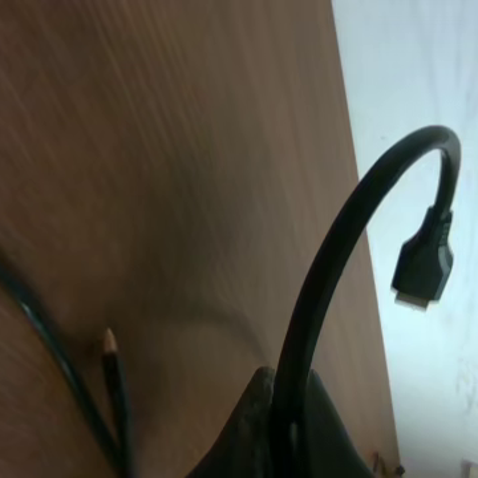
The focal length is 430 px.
The camera depth at the black plug seen at (424, 263) is 18.4 cm.
The breadth of the black plug seen at (424, 263) is about 2.3 cm.
